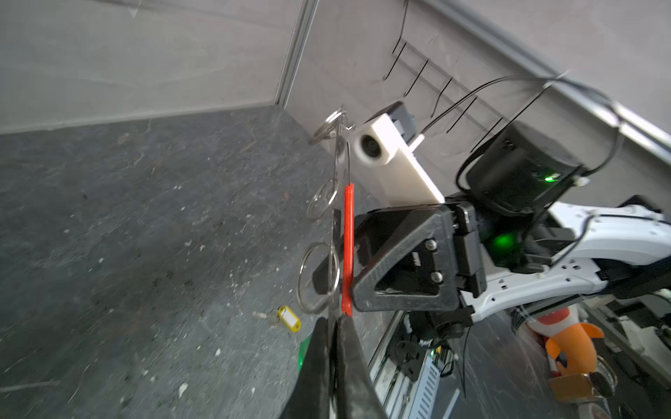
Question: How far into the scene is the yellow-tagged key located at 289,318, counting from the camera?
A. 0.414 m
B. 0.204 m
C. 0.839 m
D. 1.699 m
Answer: A

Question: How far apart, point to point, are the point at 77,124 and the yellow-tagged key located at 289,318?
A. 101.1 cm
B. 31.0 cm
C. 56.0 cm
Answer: C

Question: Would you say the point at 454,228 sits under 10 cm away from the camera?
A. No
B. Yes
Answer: A

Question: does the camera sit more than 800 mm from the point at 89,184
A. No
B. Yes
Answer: A

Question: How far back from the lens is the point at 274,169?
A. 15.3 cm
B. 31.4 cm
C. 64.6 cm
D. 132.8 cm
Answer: C

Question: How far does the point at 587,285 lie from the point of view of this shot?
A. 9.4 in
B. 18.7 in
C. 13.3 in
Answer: C

